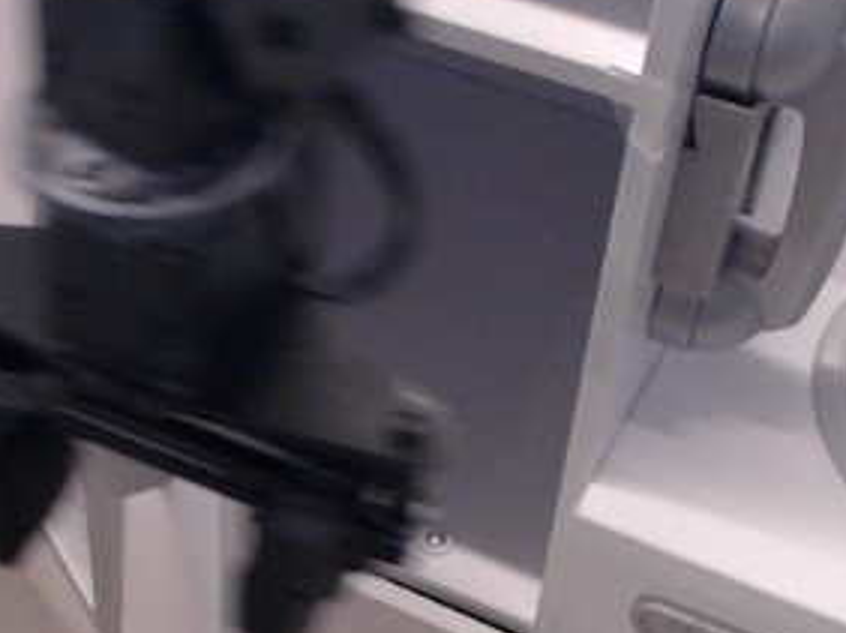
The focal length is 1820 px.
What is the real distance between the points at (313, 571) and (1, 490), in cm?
6.5
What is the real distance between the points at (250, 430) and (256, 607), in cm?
3.2
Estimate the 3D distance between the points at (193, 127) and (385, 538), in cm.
8.6
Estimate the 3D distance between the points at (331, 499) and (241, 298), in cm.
3.6
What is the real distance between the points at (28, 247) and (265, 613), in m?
0.075
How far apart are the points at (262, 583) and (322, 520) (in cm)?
2.2
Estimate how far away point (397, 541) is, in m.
0.300
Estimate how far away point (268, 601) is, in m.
0.312
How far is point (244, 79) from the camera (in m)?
0.243
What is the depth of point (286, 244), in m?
0.301
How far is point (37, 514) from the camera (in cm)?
35.4
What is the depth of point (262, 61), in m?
0.240
